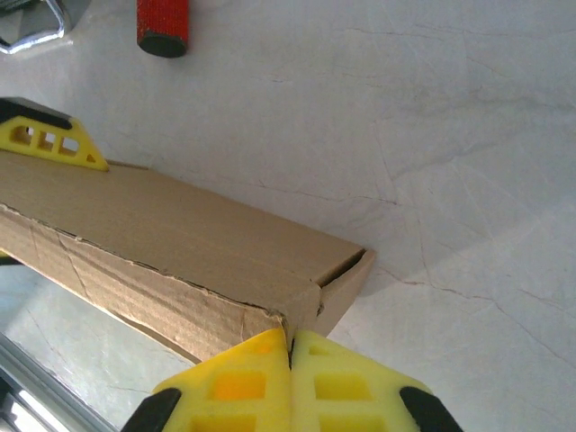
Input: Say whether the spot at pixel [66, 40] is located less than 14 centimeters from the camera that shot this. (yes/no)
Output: No
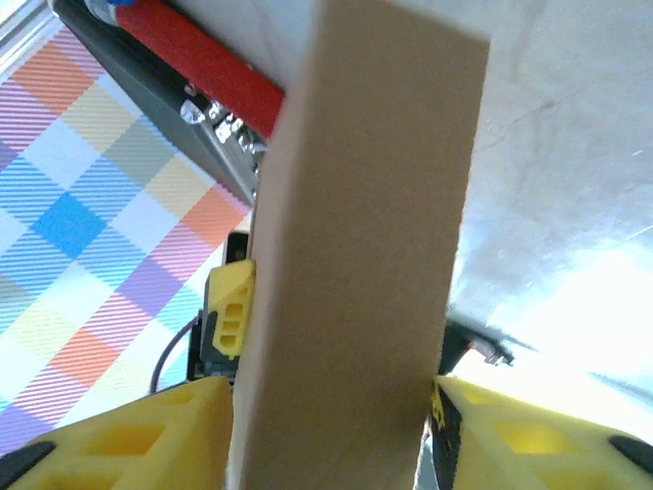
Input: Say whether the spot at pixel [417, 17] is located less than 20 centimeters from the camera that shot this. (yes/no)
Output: Yes
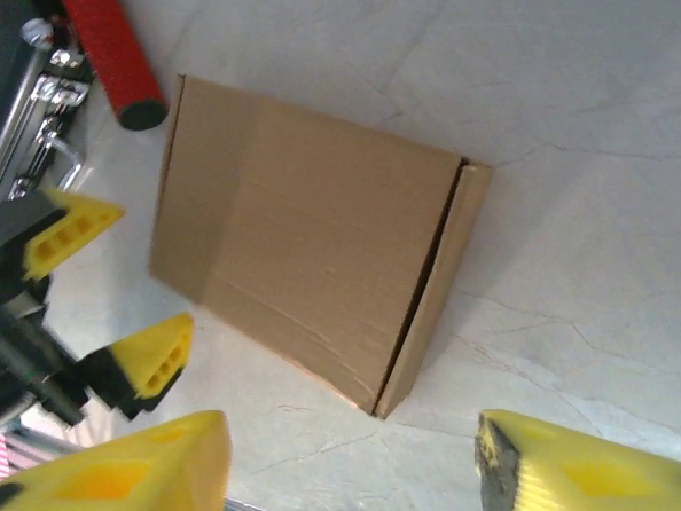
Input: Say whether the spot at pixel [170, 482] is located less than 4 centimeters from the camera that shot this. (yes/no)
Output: No
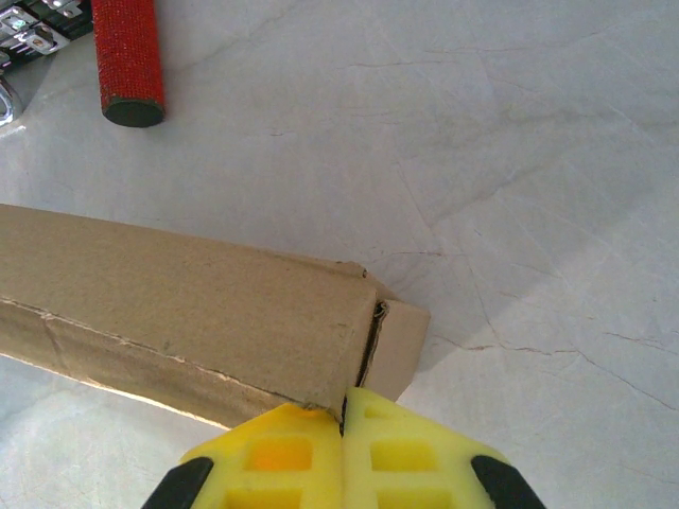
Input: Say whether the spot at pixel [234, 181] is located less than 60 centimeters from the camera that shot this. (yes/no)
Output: Yes
